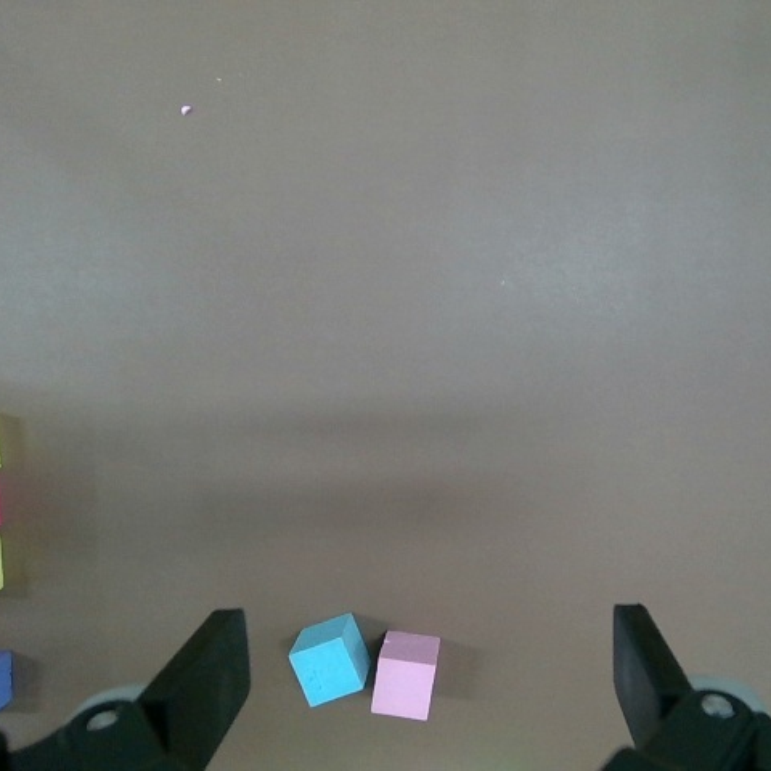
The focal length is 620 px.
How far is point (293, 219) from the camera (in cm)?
63.9
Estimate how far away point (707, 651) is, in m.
0.677
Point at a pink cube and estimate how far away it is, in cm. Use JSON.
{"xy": [402, 691], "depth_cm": 63.0}
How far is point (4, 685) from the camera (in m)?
0.687
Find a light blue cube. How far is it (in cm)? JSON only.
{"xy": [328, 654], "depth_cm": 62.5}
